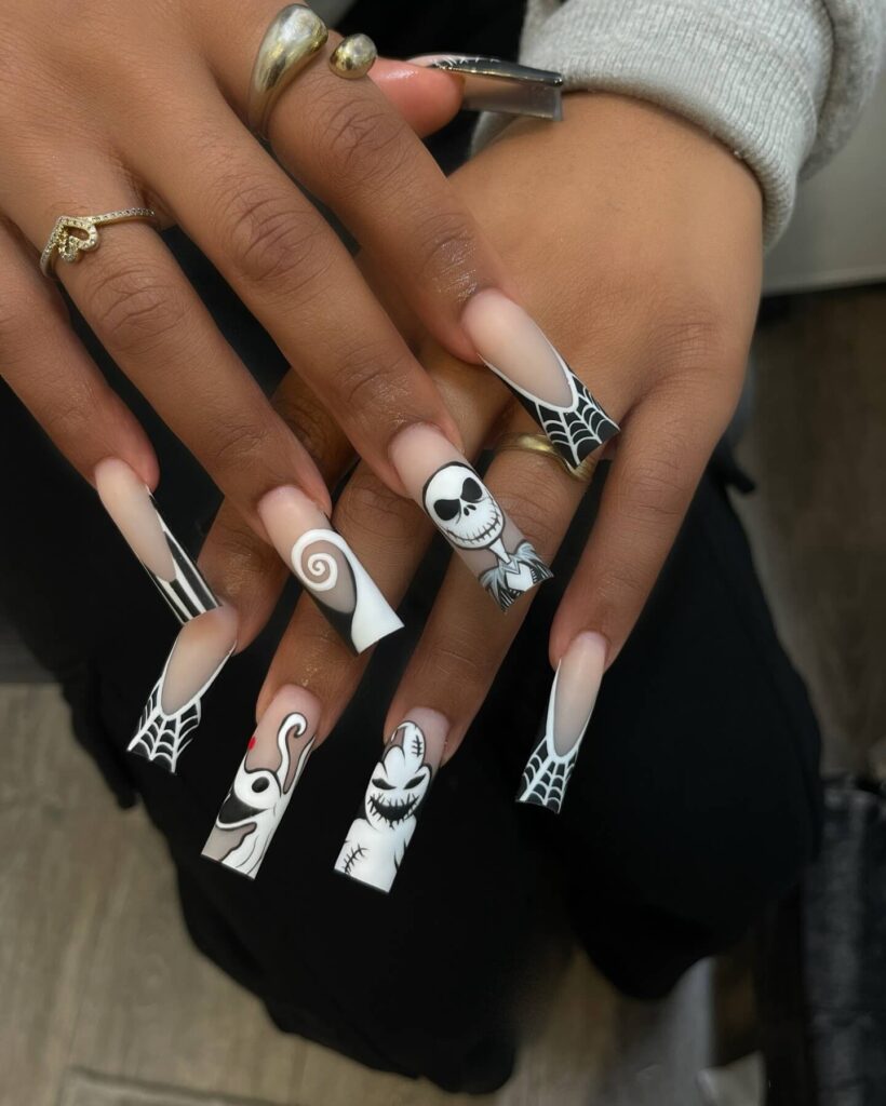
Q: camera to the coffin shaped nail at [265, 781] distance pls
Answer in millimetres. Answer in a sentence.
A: From the viewpoint of this photo, the coffin shaped nail at [265, 781] is 201 mm away.
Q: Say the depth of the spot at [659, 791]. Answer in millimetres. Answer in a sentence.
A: Seen from the camera, the spot at [659, 791] lies at a depth of 243 mm.
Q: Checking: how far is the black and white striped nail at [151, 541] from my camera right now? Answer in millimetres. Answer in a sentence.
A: The estimated depth of the black and white striped nail at [151, 541] from the camera is 201 mm.
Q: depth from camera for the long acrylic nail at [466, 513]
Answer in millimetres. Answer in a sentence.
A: The z-distance from the camera to the long acrylic nail at [466, 513] is 195 mm.
